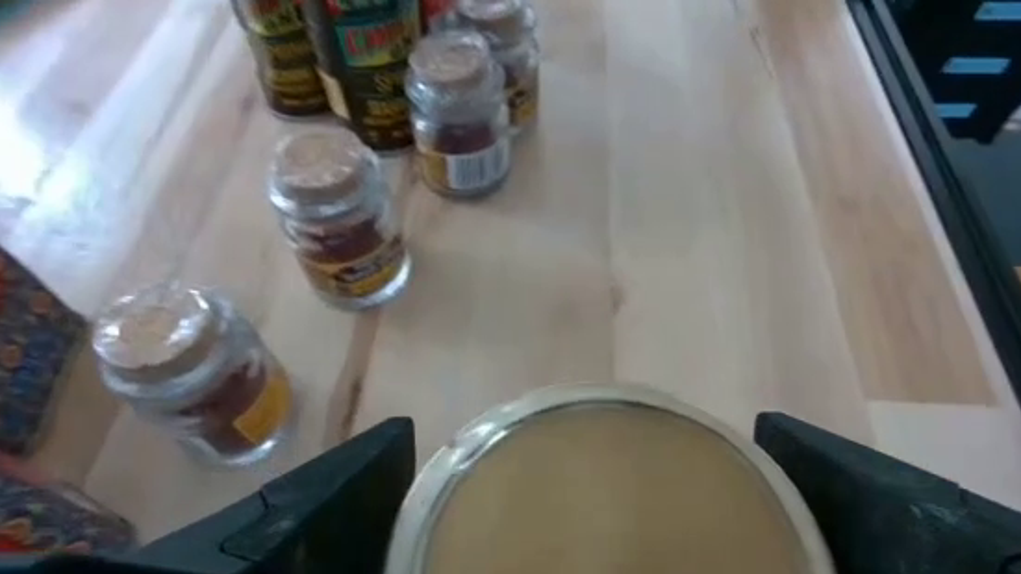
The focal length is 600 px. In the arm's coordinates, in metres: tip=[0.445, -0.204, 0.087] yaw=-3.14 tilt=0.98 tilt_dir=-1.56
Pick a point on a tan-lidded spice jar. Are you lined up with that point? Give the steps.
Tan-lidded spice jar: at (191, 369)
Spot straight below the gripper: (578, 442)
Gap right in the picture ≈ -0.101 m
Gap up in the picture ≈ 0.038 m
Picture right, in the arm's axes = (cos(yaw), sin(yaw)) = (cos(-3.14), sin(-3.14)) = (-1.000, -0.002)
Picture up, in the arm's axes = (-sin(yaw), cos(yaw)) = (0.002, -1.000)
Move = gap right * picture right + gap up * picture up = -0.101 * (-1.000, -0.002) + 0.038 * (0.002, -1.000) = (0.101, -0.038) m
Target = tip + move = (0.445, -0.204) + (0.101, -0.038) = (0.546, -0.242) m
Distance to move = sqrt(0.101^2 + (-0.038)^2) = 0.108 m
Lined up (within 0.02 m)? 0.108 >= 0.02, so no
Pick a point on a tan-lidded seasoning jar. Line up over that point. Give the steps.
Tan-lidded seasoning jar: at (327, 187)
Spot straight below the gripper: (578, 442)
Gap right in the picture ≈ -0.074 m
Gap up in the picture ≈ 0.103 m
Picture right, in the arm's axes = (cos(yaw), sin(yaw)) = (cos(-3.14), sin(-3.14)) = (-1.000, -0.002)
Picture up, in the arm's axes = (-sin(yaw), cos(yaw)) = (0.002, -1.000)
Move = gap right * picture right + gap up * picture up = -0.074 * (-1.000, -0.002) + 0.103 * (0.002, -1.000) = (0.074, -0.103) m
Target = tip + move = (0.445, -0.204) + (0.074, -0.103) = (0.519, -0.307) m
Distance to move = sqrt(0.074^2 + (-0.103)^2) = 0.127 m
Lined up before the move (within 0.02 m)? 0.127 >= 0.02, so no
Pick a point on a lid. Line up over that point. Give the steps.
Lid: at (154, 336)
Spot straight below the gripper: (578, 442)
Gap right in the picture ≈ -0.110 m
Gap up in the picture ≈ 0.045 m
Picture right, in the arm's axes = (cos(yaw), sin(yaw)) = (cos(-3.14), sin(-3.14)) = (-1.000, -0.002)
Picture up, in the arm's axes = (-sin(yaw), cos(yaw)) = (0.002, -1.000)
Move = gap right * picture right + gap up * picture up = -0.110 * (-1.000, -0.002) + 0.045 * (0.002, -1.000) = (0.110, -0.045) m
Target = tip + move = (0.445, -0.204) + (0.110, -0.045) = (0.555, -0.249) m
Distance to move = sqrt(0.110^2 + (-0.045)^2) = 0.119 m
Lined up before the move (within 0.02 m)? 0.119 >= 0.02, so no
